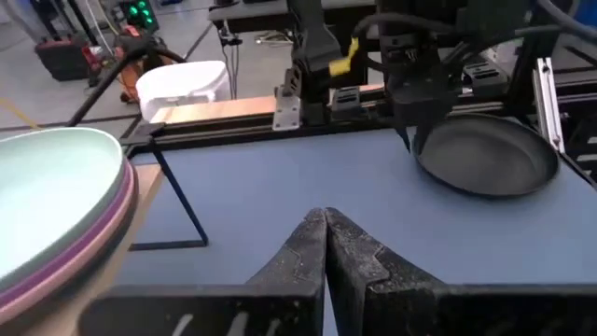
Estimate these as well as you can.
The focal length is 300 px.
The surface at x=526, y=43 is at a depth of 483 millimeters.
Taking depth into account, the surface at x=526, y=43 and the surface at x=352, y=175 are 356 millimeters apart.
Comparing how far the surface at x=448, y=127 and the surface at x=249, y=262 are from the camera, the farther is the surface at x=448, y=127.
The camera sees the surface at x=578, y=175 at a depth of 404 millimeters.
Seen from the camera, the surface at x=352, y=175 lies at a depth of 468 millimeters.
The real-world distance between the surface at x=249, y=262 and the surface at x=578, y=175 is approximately 453 millimeters.
